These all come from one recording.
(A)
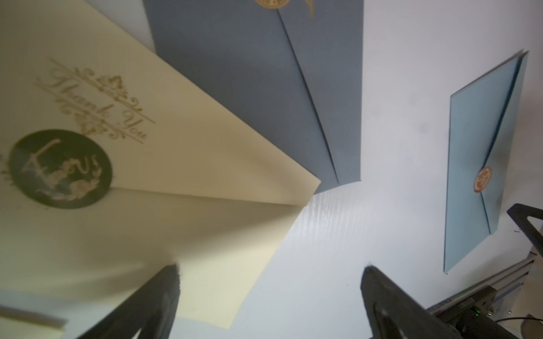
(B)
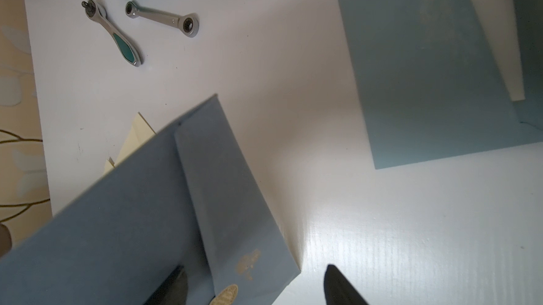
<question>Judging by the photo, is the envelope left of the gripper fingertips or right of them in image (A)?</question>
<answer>right</answer>
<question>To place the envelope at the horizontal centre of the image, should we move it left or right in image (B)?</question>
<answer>right</answer>
